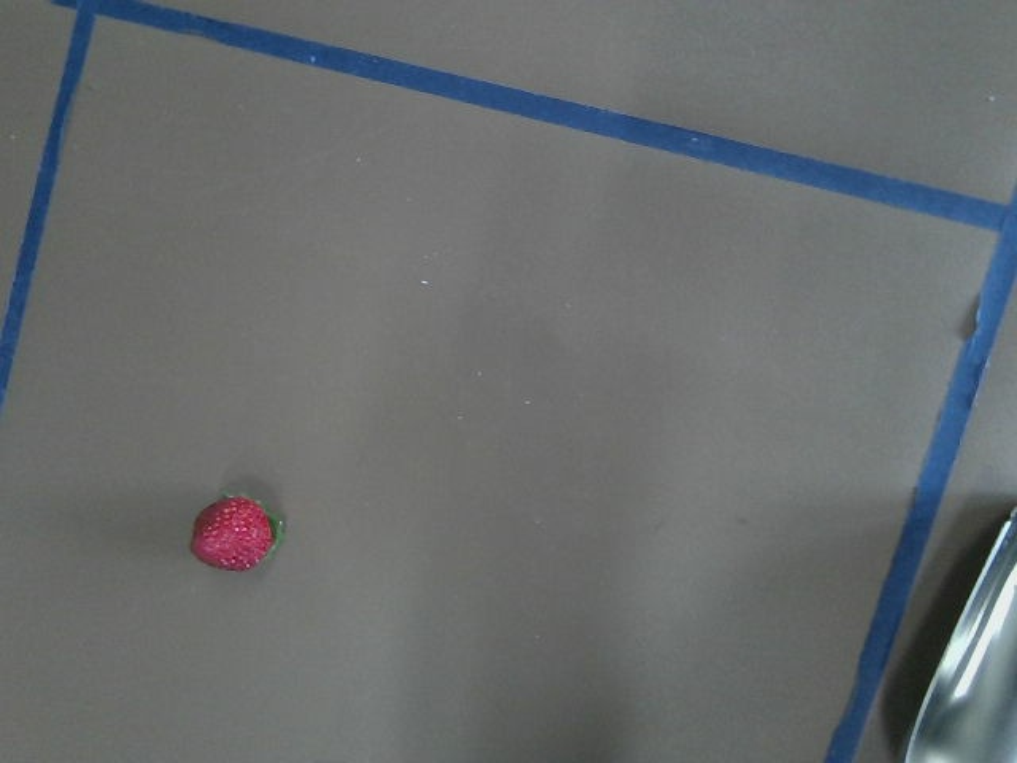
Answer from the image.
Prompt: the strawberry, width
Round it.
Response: 3 cm

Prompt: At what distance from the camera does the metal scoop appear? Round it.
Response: 26 cm

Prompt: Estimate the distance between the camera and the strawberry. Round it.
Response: 30 cm

